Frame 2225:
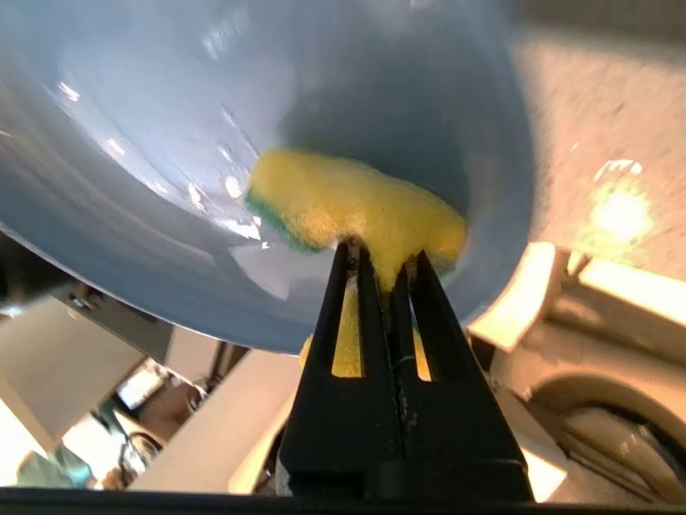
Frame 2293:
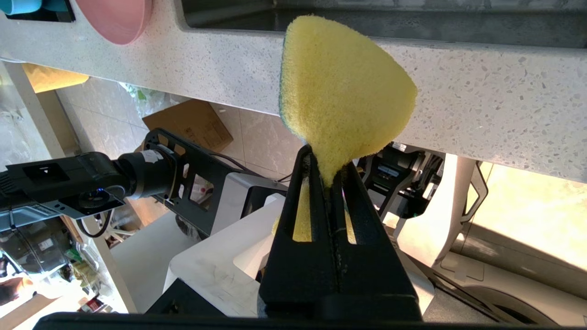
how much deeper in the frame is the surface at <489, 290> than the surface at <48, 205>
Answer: Looks like 0.644 m.
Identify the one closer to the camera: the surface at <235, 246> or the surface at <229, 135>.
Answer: The surface at <235, 246> is the nearer one.
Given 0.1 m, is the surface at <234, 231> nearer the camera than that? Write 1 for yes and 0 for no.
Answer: 0
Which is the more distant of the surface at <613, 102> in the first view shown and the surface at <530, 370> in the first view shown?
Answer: That would be the surface at <530, 370> in the first view shown.
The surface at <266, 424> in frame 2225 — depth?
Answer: I'd estimate 0.290 m.
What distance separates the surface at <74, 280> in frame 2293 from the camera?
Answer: Roughly 1.429 m from the viewpoint.
